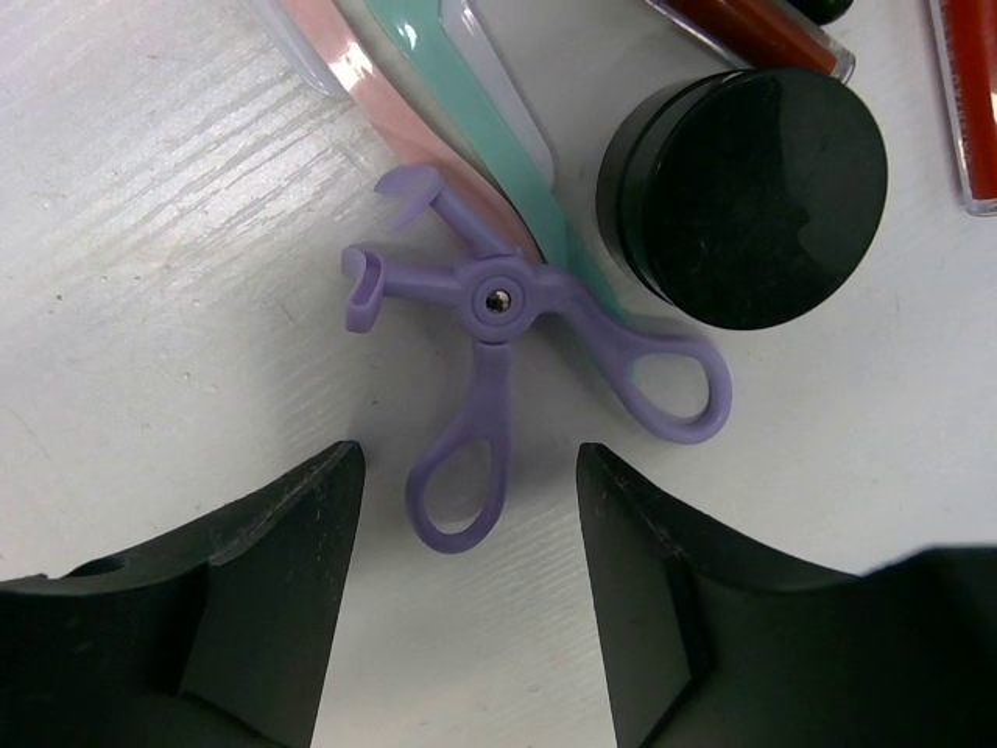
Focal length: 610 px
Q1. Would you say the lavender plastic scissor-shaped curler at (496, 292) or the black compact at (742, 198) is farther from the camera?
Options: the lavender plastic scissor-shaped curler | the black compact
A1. the lavender plastic scissor-shaped curler

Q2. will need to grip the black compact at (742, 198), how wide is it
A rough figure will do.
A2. 0.05 m

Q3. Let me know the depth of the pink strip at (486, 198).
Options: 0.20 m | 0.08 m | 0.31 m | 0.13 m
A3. 0.13 m

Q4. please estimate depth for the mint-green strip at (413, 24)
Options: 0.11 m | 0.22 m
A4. 0.11 m

